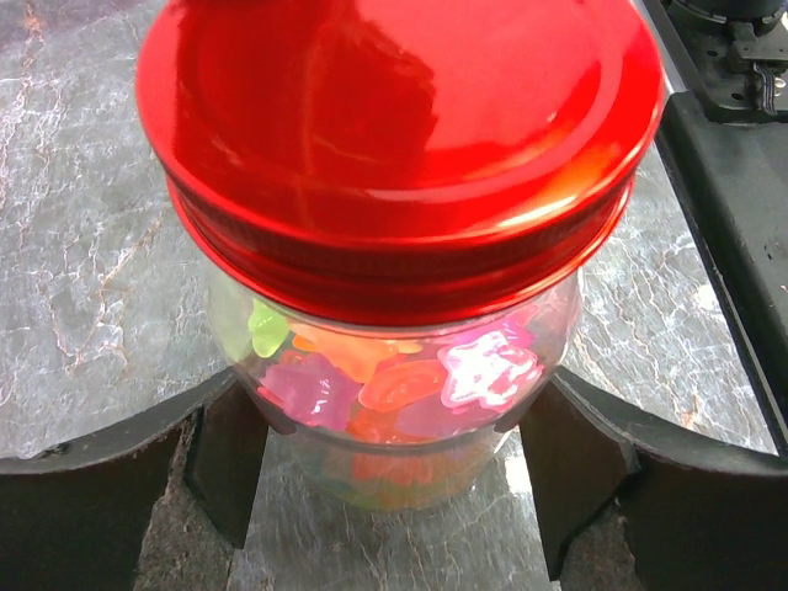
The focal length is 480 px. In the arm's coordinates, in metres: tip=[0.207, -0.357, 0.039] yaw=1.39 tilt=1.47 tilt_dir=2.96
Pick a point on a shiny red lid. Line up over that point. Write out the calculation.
Shiny red lid: at (400, 136)
Where the gripper would land: (396, 357)
Error right in the image ≈ 0.005 m
Error up in the image ≈ -0.026 m, ignoring height (the point only appears above the landing spot because of the viewpoint)
Image right, in the arm's axes = (cos(yaw), sin(yaw)) = (cos(1.39), sin(1.39)) = (0.180, 0.984)
Image up, in the arm's axes = (-sin(yaw), cos(yaw)) = (-0.984, 0.180)
Move = error right × image right + error up × image up = 0.005 × (0.180, 0.984) + (-0.026) × (-0.984, 0.180) = (0.026, 0.000) m
Target = tip + move = (0.207, -0.357) + (0.026, 0.000) = (0.233, -0.357) m
Distance to move = √(0.026² + 0.000²) = 0.026 m
Lined up before the move (within 0.02 m)? 0.026 ≥ 0.02, so no
